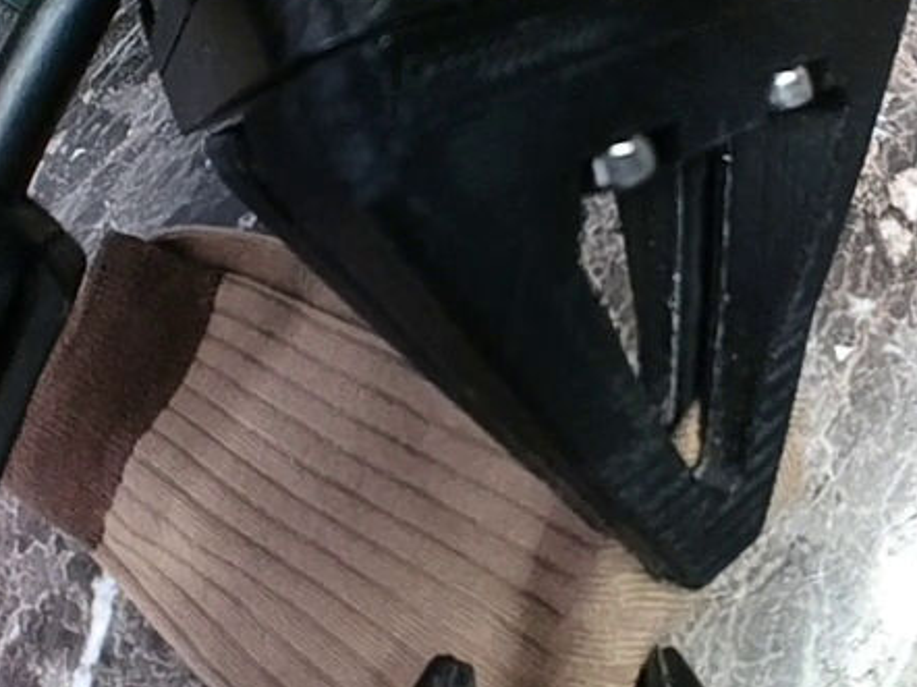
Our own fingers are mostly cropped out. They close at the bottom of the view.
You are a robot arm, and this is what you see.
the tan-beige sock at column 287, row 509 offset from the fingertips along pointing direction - 3.7 centimeters
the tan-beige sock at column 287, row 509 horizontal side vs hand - left
